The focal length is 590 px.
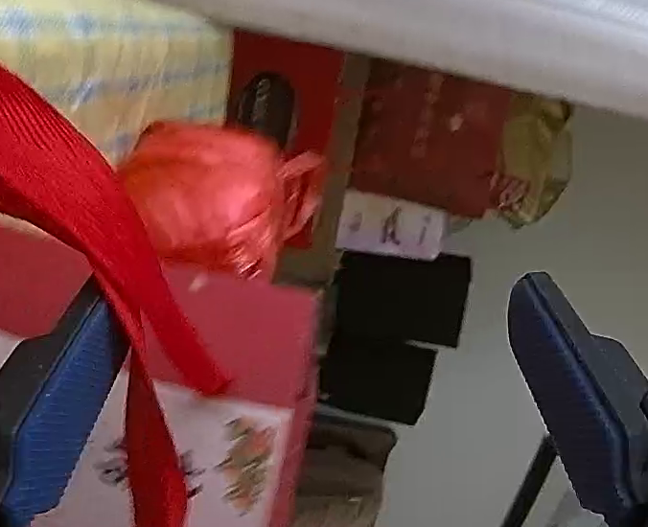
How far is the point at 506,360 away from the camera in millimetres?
1329

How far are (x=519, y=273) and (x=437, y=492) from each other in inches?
26.03

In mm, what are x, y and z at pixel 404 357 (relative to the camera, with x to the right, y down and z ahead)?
(158, 193, 1177)

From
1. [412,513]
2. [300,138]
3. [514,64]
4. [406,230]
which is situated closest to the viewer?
[514,64]

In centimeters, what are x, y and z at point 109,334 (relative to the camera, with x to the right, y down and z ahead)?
(-3.9, 1.4, 10.4)

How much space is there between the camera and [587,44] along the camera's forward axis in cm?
32.2

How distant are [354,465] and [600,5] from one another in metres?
1.21

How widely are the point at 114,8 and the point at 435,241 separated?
69.7 cm

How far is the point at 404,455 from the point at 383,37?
1.29 meters

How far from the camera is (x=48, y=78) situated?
187 mm

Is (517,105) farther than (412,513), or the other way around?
(412,513)

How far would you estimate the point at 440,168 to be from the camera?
0.79 m

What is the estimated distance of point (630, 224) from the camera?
1.17m

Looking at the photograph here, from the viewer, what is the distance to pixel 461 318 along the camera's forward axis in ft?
3.18

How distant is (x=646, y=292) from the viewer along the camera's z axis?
123.1 centimetres

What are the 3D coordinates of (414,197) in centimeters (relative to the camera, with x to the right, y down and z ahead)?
(12.8, -9.1, 83.0)

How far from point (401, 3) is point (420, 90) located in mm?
426

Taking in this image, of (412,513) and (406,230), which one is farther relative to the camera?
(412,513)

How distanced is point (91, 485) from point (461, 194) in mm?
734

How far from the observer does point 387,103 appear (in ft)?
2.46

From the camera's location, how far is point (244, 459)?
0.458 ft

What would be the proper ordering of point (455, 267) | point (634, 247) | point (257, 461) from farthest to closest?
1. point (634, 247)
2. point (455, 267)
3. point (257, 461)

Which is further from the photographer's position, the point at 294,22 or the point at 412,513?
the point at 412,513
